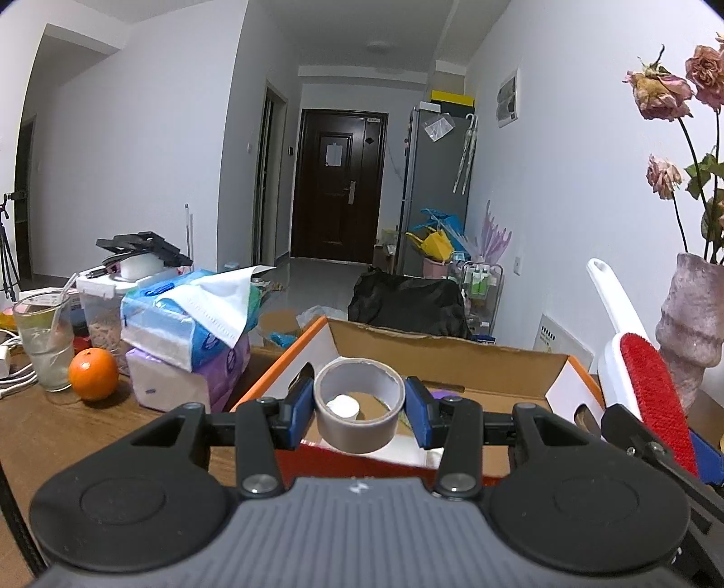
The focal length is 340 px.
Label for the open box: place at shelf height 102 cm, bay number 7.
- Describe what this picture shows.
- A black gripper with a round silver piece in the middle is in front of a table holding an open box, an orange, a glass and tissue packs, with a white-walled room and a dark door behind.
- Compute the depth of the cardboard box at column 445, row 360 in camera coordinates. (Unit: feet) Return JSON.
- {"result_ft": 1.3}
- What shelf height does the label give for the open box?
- The label gives a shelf height of 102 cm.
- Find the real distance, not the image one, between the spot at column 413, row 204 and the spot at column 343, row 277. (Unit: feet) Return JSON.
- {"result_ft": 4.6}
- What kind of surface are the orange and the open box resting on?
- They are resting on a brown wooden tabletop.
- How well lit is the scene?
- Bright and evenly lit
